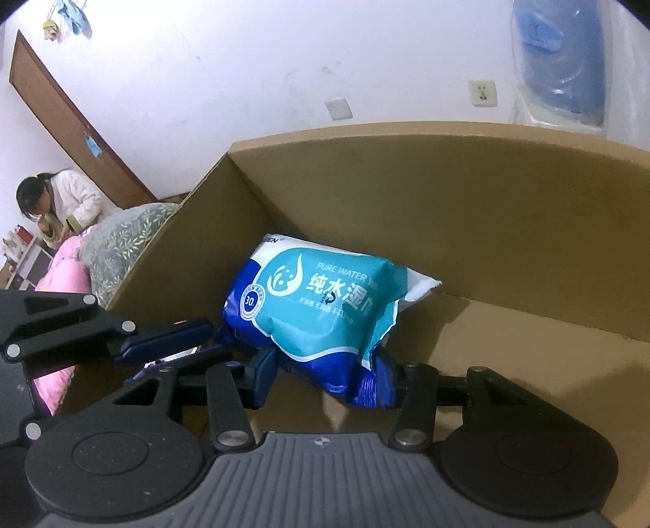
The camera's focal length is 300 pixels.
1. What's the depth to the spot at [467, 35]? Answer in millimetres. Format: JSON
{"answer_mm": 537}
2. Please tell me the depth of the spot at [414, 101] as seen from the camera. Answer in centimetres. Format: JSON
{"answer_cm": 80.0}
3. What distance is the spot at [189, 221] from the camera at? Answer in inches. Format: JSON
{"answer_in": 5.8}
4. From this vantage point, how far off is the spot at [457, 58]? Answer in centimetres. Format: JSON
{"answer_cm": 61.5}
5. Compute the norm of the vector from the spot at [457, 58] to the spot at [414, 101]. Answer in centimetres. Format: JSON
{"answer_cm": 21.1}
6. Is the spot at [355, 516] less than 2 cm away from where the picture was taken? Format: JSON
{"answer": false}
